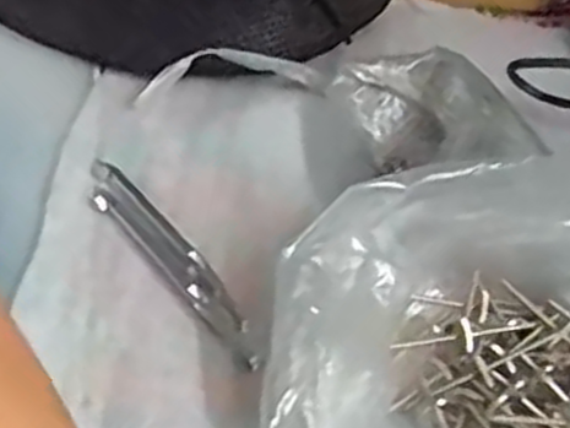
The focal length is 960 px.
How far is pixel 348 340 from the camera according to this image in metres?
0.319

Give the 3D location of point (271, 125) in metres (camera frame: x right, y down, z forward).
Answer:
(-0.006, -0.044, 0.478)

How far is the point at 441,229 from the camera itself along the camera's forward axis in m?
0.378

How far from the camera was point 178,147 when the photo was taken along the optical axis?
462mm

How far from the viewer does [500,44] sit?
0.537 metres

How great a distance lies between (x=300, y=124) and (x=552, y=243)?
0.157m

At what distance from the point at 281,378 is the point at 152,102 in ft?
0.679

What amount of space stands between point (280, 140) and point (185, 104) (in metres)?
0.055

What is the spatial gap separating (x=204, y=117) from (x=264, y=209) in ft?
0.257

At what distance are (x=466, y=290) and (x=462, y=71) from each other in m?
0.121

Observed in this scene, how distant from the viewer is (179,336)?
0.375 m

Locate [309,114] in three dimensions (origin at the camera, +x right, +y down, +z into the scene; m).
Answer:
(0.013, -0.050, 0.480)

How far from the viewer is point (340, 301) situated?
1.080ft

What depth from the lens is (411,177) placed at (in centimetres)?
36.0

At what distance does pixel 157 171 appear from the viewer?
441 millimetres

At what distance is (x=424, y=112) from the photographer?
0.475m

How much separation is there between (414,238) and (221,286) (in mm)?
79

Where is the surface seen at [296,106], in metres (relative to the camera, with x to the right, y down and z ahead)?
(0.006, -0.055, 0.486)
